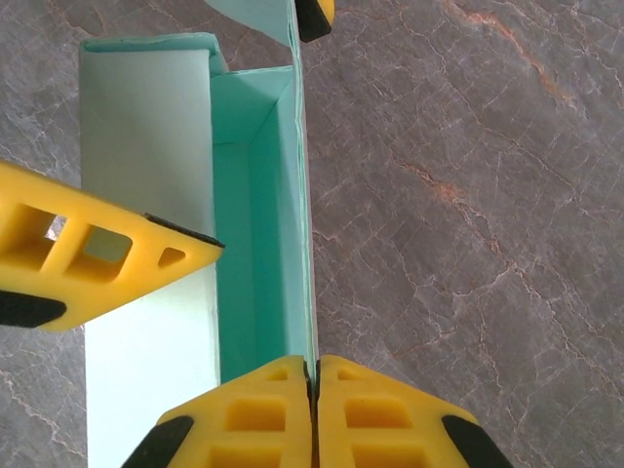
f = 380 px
distant one of the spot at <60, 371>, the spot at <173, 217>: the spot at <60, 371>
the spot at <231, 181> depth (from camera): 19.7 centimetres
the spot at <401, 58> distance to camera: 23.1 centimetres
the spot at <401, 58> → the spot at <60, 371> length: 26.1 centimetres
the spot at <366, 409> to the spot at <220, 412> dist: 2.6 centimetres
measured distance the spot at <92, 20> to the spot at <231, 181>: 12.4 centimetres
depth of the spot at <220, 412>: 6.5 centimetres
